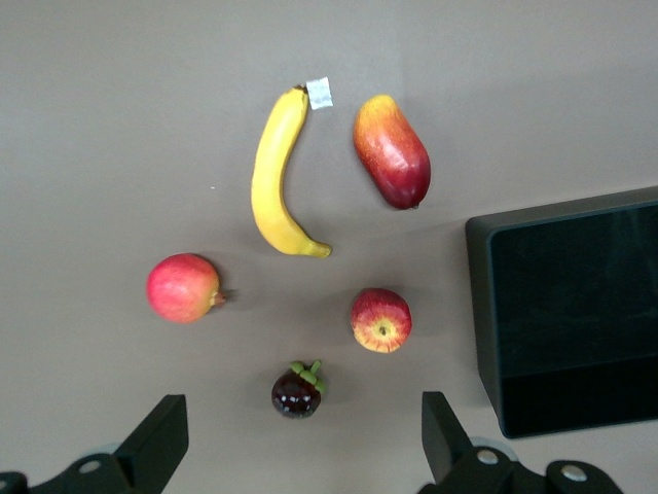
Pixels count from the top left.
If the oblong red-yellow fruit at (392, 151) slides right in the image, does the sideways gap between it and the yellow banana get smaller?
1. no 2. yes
1. no
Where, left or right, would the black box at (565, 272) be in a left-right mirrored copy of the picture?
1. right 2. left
2. left
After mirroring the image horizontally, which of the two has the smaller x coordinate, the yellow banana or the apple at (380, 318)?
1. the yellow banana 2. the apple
2. the apple
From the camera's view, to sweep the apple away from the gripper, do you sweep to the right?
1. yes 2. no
1. yes
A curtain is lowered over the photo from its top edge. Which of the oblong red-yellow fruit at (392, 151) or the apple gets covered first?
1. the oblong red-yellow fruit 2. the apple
1. the oblong red-yellow fruit
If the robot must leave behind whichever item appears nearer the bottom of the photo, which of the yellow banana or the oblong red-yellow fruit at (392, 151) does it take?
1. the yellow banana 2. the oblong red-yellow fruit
2. the oblong red-yellow fruit
